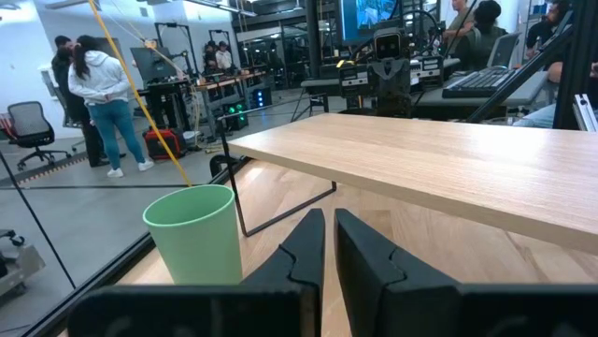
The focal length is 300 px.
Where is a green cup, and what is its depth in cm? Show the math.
Pixel: (212, 252)
Edges: (154, 241), (236, 232)
Size in the image = √((236 − 154)² + (241 − 232)²) = 82 px
Actual size ≈ 7.5 cm
Depth = focal length × actual size ÷ size in the image = 300 × 7.5 ÷ 82 = 27.4 cm
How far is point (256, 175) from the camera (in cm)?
71.0
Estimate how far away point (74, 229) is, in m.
2.52
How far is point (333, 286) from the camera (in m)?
0.34
